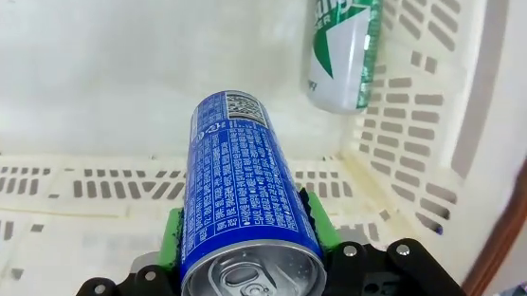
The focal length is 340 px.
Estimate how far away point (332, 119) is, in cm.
30.7
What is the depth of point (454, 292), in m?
0.07
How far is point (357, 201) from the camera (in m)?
0.26
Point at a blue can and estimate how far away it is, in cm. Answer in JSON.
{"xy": [243, 204], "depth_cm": 11.4}
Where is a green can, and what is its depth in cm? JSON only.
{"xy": [346, 21], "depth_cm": 22.7}
